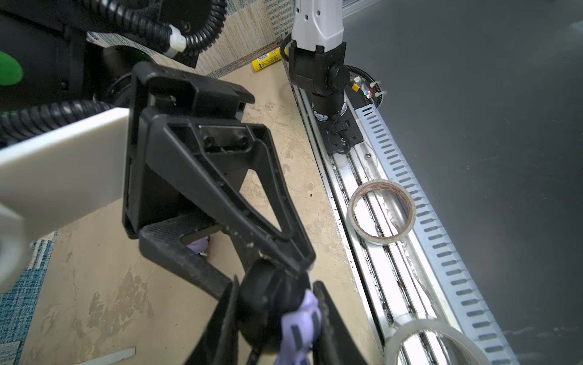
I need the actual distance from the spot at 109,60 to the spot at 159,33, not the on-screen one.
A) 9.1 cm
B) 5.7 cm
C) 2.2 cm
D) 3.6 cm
B)
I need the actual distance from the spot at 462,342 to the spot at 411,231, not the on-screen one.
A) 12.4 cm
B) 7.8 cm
A)
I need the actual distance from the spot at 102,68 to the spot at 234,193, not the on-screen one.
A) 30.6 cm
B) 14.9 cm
B)
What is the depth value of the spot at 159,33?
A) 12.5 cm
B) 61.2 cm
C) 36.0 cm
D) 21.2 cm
A)
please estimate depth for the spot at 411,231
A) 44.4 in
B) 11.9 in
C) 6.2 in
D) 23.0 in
B)
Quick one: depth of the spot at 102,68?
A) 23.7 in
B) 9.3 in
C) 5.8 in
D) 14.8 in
C)
